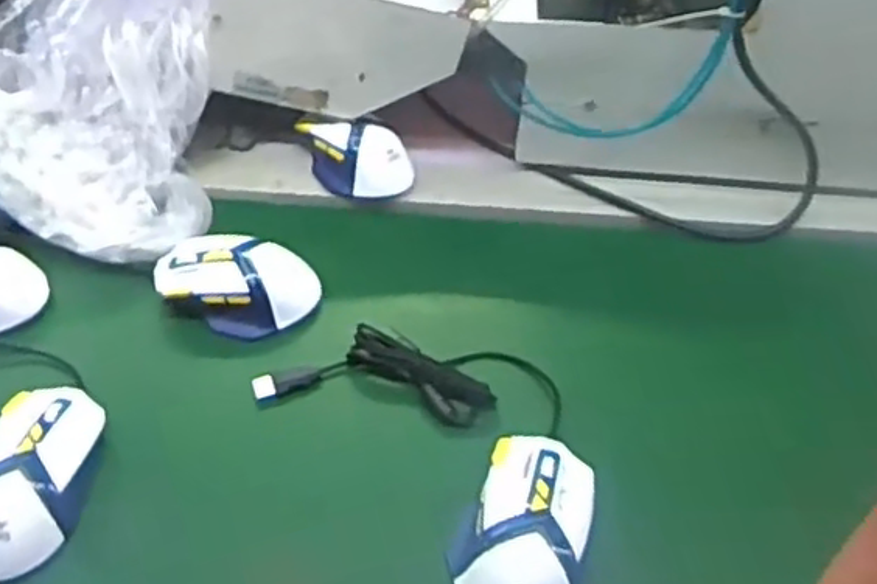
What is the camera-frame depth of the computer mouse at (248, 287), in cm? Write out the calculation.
Edges: (154, 266), (319, 307)
Actual span across the view ≈ 12.6 cm
Span in pixels = √((319 - 154)² + (307 - 266)²) = 170 px
Focal length ≈ 900 px
Distance = focal length · actual span / span in pixels = 900 · 12.6 / 170 = 66.7 cm
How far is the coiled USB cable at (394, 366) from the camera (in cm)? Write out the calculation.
Edges: (250, 382), (561, 420)
Actual span across the view ≈ 21.7 cm
Span in pixels = √((561 - 250)² + (420 - 382)²) = 313 px
Distance = focal length · actual span / span in pixels = 900 · 21.7 / 313 = 62.4 cm
